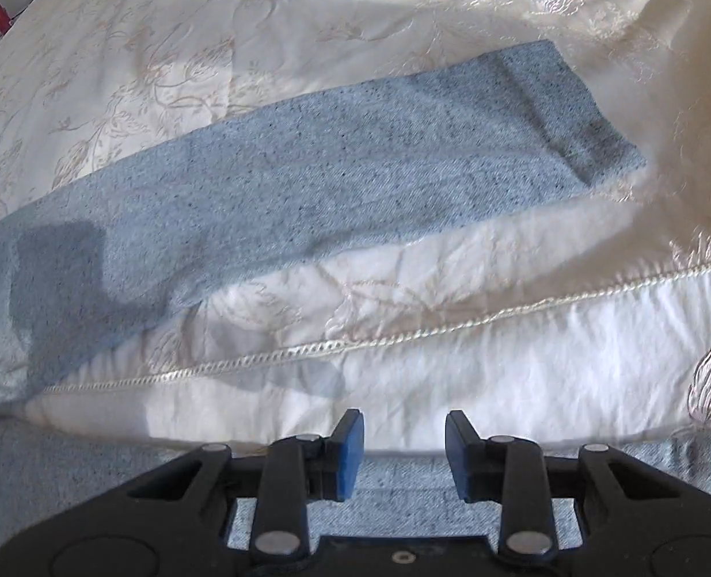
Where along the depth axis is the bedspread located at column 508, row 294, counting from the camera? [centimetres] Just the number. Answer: 21.3
